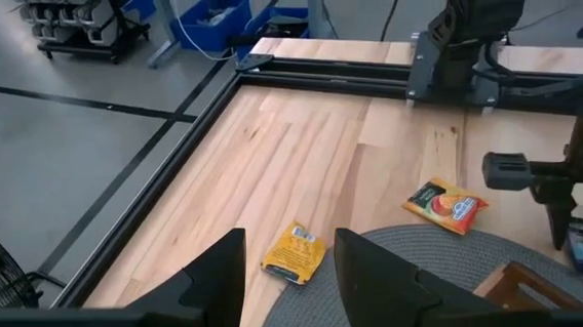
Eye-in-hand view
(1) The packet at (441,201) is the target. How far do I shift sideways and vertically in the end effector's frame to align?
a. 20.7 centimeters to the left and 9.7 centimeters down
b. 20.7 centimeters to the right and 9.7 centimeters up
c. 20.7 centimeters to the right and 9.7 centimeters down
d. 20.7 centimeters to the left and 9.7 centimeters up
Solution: c
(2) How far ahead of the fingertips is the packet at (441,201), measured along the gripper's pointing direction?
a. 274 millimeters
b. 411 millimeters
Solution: a
